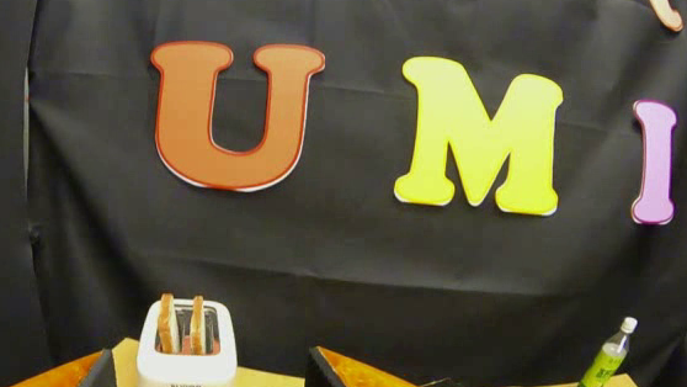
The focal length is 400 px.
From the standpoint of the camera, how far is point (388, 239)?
670 mm

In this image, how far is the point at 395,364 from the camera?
0.702 metres

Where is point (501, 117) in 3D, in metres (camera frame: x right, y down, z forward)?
(0.292, -0.147, 0.657)

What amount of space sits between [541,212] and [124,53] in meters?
0.854

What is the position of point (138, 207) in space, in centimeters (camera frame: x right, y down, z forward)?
(-36.2, 2.9, 63.0)

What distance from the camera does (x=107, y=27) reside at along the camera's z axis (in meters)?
0.596

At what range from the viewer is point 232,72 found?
0.634 meters

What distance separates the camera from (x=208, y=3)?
62.0cm

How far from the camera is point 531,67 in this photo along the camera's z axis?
2.130 ft

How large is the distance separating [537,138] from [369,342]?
0.516 m

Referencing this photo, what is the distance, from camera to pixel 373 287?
67.3 centimetres

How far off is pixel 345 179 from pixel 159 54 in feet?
1.380

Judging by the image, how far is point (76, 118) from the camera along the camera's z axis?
0.600 metres

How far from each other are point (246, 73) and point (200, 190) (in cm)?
24.6

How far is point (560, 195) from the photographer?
683mm

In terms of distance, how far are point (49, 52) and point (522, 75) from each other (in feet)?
2.971

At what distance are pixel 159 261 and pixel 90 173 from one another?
232 millimetres

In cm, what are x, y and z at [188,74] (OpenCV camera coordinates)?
(-26.2, -24.3, 62.7)
